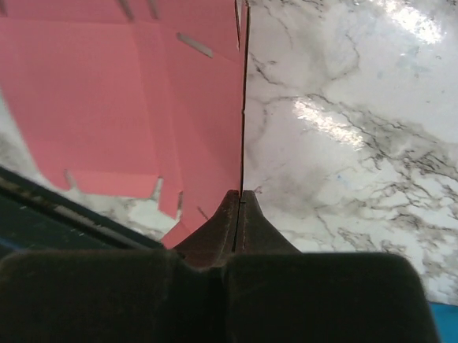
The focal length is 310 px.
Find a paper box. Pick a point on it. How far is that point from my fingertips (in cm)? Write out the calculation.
Where the fingertips would meet: pixel (241, 196), depth: about 14.9 cm
Paper box: pixel (123, 87), depth: about 21.4 cm
Ahead = object depth - fingertip depth = 21.4 - 14.9 = 6.5 cm
Right of the fingertips: about -8.5 cm
Down from the fingertips: about -6.7 cm
Distance = sqrt(ahead^2 + right^2 + down^2) = sqrt(6.5^2 + (-8.5)^2 + (-6.7)^2) = 12.6 cm
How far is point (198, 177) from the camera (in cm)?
24.5
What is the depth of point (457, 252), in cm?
27.1
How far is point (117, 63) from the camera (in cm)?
20.5
